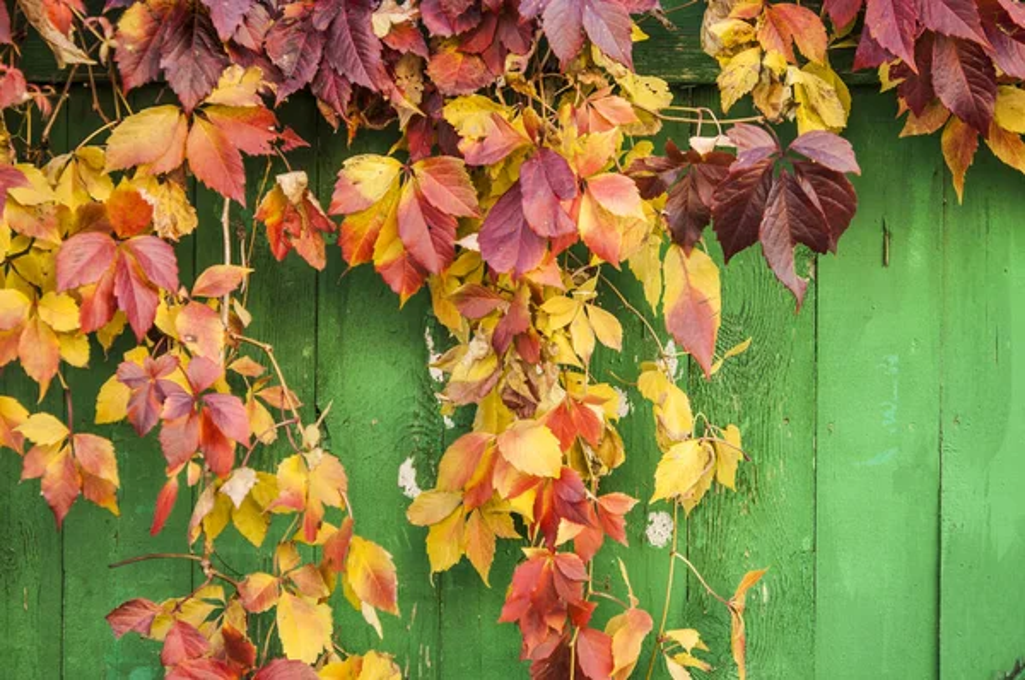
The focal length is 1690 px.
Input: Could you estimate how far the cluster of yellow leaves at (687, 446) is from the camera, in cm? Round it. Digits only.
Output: 149
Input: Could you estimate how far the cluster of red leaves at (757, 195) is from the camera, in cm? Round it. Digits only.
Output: 135
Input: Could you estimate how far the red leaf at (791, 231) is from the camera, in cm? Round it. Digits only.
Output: 134
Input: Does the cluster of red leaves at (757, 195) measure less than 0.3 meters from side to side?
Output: yes
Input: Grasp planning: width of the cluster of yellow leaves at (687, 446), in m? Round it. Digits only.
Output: 0.08
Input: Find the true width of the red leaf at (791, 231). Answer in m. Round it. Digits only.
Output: 0.05
